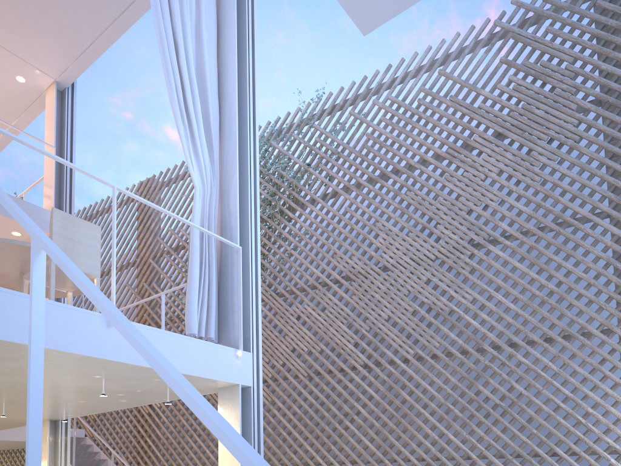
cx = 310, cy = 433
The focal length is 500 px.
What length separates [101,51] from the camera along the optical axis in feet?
11.2

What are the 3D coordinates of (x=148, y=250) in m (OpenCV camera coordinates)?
(-1.80, -2.03, 5.54)

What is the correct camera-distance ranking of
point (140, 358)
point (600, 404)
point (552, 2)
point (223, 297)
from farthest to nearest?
point (552, 2), point (600, 404), point (223, 297), point (140, 358)

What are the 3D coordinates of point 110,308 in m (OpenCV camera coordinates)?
(-0.22, -0.14, 0.54)

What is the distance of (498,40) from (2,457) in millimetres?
7043

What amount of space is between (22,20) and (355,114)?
2427 mm

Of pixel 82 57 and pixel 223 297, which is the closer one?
pixel 223 297

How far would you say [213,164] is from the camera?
248 centimetres

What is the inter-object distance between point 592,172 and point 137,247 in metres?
4.49

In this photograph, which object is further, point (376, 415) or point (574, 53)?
point (376, 415)

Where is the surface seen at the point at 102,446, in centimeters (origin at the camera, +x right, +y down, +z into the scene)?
(-234, 15, 560)

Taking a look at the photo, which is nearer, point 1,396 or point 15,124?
point 1,396

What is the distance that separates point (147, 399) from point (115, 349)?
3.00ft

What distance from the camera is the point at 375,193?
4.05 meters

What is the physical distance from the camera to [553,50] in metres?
3.41

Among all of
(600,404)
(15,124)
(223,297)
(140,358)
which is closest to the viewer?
(140,358)

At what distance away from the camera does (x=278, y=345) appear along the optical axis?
14.6ft

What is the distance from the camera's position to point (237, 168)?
243cm

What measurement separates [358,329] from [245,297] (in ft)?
5.72

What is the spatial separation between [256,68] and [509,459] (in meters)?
2.76

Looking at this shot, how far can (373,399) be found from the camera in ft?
17.6

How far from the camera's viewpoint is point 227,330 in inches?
94.9

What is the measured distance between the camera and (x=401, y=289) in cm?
387
